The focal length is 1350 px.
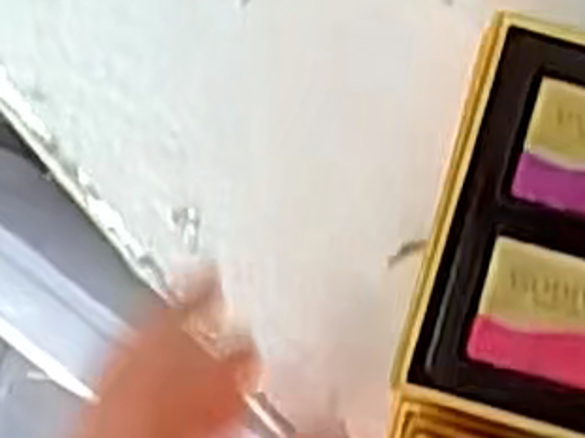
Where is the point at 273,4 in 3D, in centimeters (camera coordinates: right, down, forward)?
(-0.6, -6.7, 41.9)

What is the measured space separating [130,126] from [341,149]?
0.217ft

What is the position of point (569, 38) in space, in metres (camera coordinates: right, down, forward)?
(0.072, -0.047, 0.343)

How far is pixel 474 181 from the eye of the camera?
0.345m

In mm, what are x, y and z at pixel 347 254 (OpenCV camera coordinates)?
(17, 11, 418)

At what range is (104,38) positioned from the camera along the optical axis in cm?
42.8

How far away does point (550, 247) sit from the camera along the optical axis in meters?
0.341

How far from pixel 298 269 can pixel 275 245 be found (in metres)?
0.010

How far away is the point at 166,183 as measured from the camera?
42.5cm

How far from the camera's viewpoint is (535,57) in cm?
34.3

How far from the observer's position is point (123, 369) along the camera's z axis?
1.124 ft

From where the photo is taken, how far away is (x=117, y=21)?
426 millimetres

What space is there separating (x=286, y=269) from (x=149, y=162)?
54 millimetres

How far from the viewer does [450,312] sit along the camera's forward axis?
0.345 meters

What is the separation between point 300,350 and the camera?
1.365 feet
